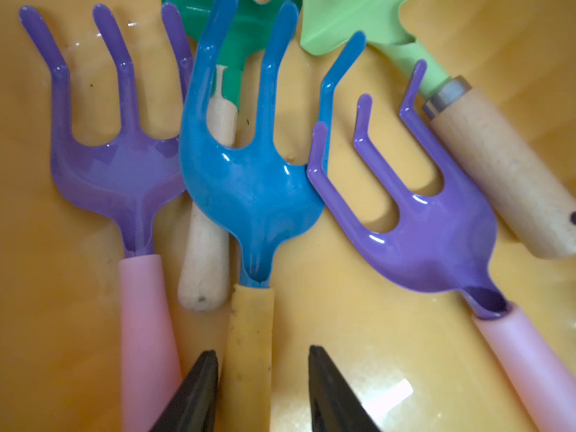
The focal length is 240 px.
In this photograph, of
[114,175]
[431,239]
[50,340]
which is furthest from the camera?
[431,239]

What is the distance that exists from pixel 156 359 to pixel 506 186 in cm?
16.5

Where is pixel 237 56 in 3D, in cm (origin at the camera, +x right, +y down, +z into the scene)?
(-2.6, -7.4, 11.9)

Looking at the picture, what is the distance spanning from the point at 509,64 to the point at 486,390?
5.57 inches

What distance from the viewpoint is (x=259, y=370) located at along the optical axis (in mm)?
88

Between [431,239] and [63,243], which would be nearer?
[63,243]

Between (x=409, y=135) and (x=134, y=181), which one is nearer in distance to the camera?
(x=134, y=181)

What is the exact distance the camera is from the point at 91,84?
0.378 feet

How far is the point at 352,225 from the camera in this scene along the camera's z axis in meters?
0.117

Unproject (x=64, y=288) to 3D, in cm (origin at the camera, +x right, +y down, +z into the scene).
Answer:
(-9.2, 2.8, 9.0)

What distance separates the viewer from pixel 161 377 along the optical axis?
0.290ft

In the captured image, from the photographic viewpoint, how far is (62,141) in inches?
3.98

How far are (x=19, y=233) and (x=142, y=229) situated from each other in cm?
4.3

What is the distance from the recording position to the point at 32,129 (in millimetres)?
97

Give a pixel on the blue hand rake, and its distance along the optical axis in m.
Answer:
(251, 187), 0.106 m

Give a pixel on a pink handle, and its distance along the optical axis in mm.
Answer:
(147, 331), 90 mm

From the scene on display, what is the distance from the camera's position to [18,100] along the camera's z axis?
0.309ft

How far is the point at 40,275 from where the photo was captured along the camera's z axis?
0.279ft

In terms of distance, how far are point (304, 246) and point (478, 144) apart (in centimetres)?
9.1
